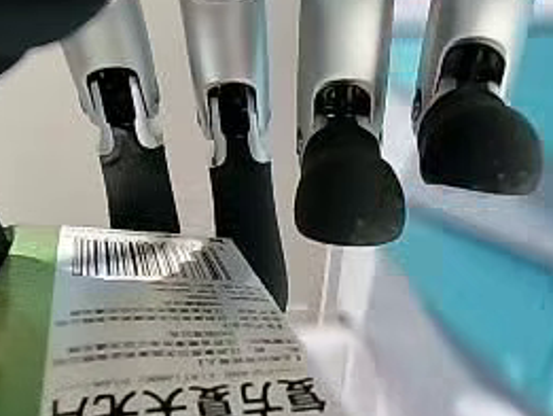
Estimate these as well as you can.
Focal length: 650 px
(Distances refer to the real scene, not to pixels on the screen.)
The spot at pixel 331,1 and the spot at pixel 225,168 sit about 3 cm from each other.
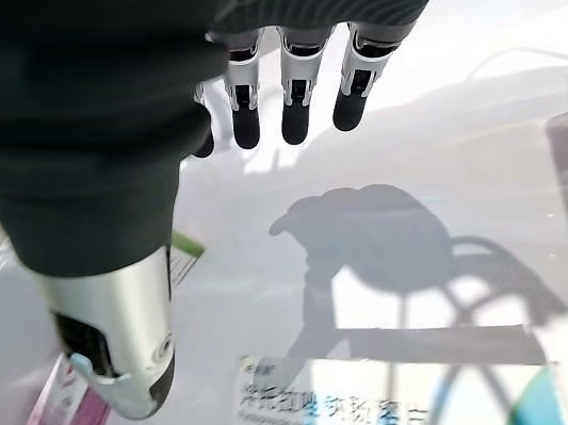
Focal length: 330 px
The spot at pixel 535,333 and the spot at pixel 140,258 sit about 15 cm from each other.
